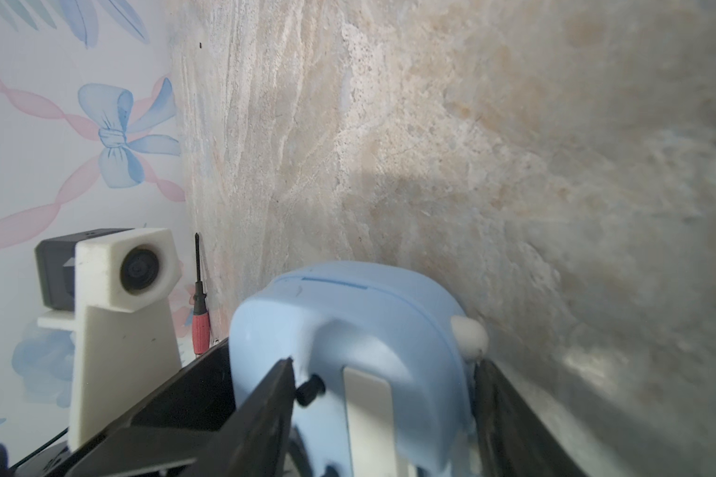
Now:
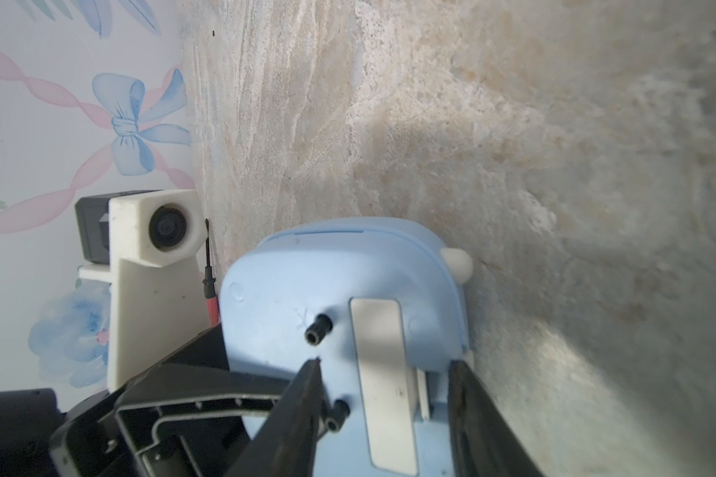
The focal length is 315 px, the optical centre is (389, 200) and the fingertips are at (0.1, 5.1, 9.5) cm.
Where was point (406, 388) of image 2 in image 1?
[396, 476]
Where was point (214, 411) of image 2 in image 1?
out of view
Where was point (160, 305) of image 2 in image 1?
[129, 350]
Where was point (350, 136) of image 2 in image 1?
[338, 164]
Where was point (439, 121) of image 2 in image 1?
[431, 158]
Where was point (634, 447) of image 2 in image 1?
out of view
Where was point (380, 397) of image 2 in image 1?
[371, 473]
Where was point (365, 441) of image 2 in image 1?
out of view
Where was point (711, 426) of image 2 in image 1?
out of view
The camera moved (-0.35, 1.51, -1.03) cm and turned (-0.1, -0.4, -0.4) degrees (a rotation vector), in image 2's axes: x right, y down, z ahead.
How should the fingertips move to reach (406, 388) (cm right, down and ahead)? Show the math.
Same point in image 1: (396, 476)
Lens distortion: small
Corrected for the turn = (396, 476) rotated by (0.1, 0.4, 0.4) degrees = (396, 475)
Parallax in y = 475 - 388 = 87 px
Pixels from centre = 475 - 200 = 275 px
Depth = (focal length * move down - pixels from centre * move ahead) / parallax = (315 * 1.51 - 275 * (-1.03)) / 87 = (475.65 - (-283.25)) / 87 = 758.9 / 87 = 8.7 cm
Right of the camera: about 0.5 cm
Down from the camera: about 4.9 cm
Offset = (right, down, depth) - fingertips = (0.5, 4.9, 8.7) - (0.1, 5.1, 9.5) = (0.4, -0.2, -0.8) cm
Would the fingertips close on that exact spot? yes
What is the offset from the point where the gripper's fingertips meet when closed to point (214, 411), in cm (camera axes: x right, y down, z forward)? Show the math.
Same point in image 1: out of view, so can't triangulate
Estimated depth: about 11.2 cm
Right of the camera: about -6.2 cm
Down from the camera: about 7.0 cm
Offset = (right, down, depth) - fingertips = (-6.2, 7.0, 11.2) - (0.1, 5.1, 9.5) = (-6.3, 1.9, 1.7) cm
Would the fingertips close on that exact spot? no
